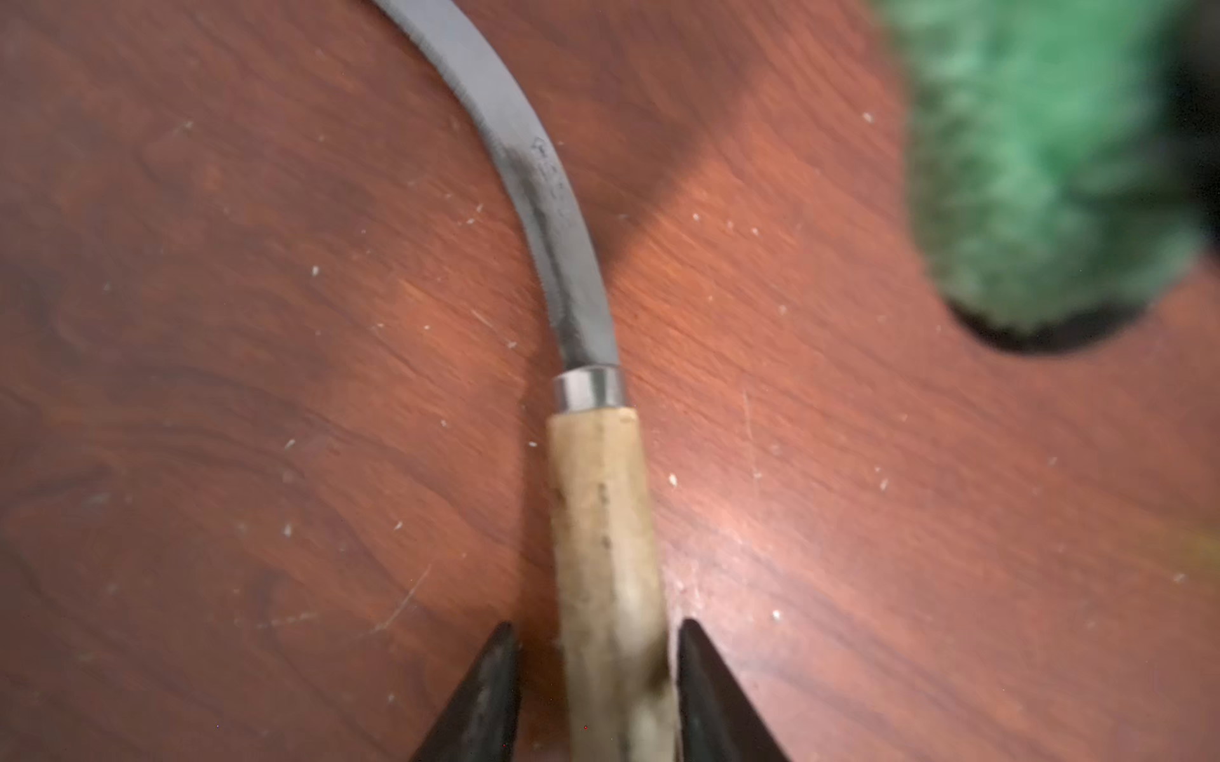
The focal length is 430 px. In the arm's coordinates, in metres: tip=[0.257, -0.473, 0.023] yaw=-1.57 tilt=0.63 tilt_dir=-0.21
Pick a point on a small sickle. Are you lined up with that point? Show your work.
Small sickle: pixel (598, 501)
Where the gripper would land if lowered vertically: (601, 635)
Error right in the image ~ -0.002 m
Error up in the image ~ 0.028 m
Image right, in the arm's axes = (cos(yaw), sin(yaw)) = (cos(-1.57), sin(-1.57)) = (0.001, -1.000)
Image up, in the arm's axes = (-sin(yaw), cos(yaw)) = (1.000, 0.001)
Move = error right * image right + error up * image up = -0.002 * (0.001, -1.000) + 0.028 * (1.000, 0.001) = (0.028, 0.002) m
Target = tip + move = (0.257, -0.473) + (0.028, 0.002) = (0.285, -0.471) m
Length of the move = sqrt(0.028**2 + 0.002**2) = 0.028 m
Lined up (within 0.02 m)? 0.028 >= 0.02, so no
